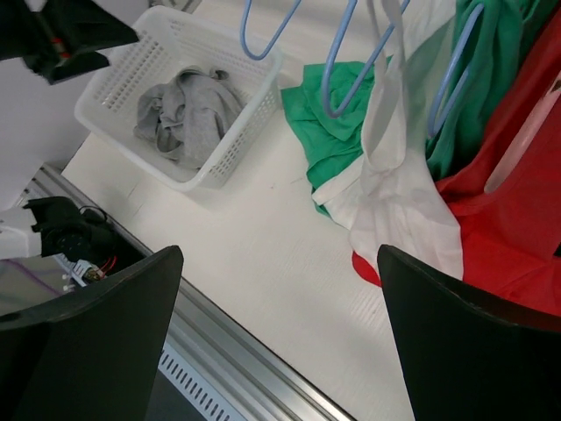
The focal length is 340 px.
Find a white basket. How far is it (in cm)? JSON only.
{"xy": [178, 39], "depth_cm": 66.5}
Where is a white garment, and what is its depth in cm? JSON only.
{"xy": [404, 214], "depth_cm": 39.4}
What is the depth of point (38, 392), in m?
0.066
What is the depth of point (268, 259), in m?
0.523
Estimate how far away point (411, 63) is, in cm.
26.3
